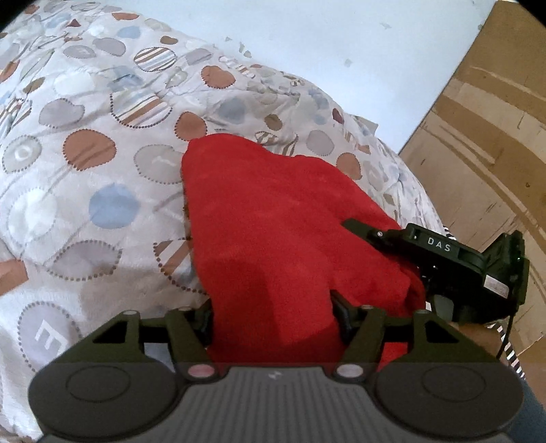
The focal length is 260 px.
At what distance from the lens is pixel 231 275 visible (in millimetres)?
133

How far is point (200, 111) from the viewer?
1.109ft

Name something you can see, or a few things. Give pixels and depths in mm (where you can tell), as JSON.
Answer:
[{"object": "patterned bedspread", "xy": [102, 153], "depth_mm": 214}, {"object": "cardboard box", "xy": [485, 136]}, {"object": "red fleece garment", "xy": [273, 211]}]

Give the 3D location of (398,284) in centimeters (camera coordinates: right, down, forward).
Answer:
(9.9, 3.8, 18.5)

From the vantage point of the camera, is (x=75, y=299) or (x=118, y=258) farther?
(x=118, y=258)

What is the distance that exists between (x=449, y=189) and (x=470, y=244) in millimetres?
321

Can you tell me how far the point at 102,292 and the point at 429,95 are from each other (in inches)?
68.52

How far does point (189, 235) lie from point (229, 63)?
0.38 m

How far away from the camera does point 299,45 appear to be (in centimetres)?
101.0

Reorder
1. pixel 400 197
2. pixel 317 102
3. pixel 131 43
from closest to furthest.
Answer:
pixel 131 43 < pixel 317 102 < pixel 400 197

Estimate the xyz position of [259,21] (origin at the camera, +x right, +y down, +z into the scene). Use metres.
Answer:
(-0.078, -1.057, 0.905)

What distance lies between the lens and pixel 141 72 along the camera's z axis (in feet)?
1.02

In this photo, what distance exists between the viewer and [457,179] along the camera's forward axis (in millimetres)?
996

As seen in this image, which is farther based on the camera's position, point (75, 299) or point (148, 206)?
point (148, 206)

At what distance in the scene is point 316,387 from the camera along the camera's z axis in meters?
0.05

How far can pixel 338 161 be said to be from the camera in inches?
17.95

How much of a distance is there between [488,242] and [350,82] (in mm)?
1056

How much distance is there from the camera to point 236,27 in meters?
0.92
